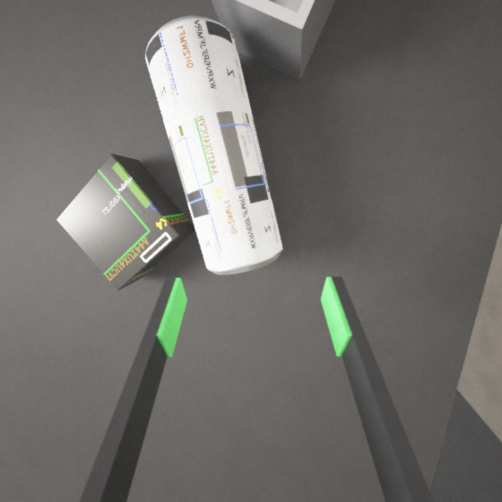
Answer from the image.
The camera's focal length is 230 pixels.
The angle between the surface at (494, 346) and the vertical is 0 deg.
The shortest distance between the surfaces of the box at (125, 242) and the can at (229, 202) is 1.4 cm.
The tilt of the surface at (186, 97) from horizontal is 2 deg.
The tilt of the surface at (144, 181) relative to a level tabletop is 90 deg.
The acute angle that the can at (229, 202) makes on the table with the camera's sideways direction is 76 deg.
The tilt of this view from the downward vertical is 17 deg.
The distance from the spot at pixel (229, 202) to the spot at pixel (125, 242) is 9.2 cm.
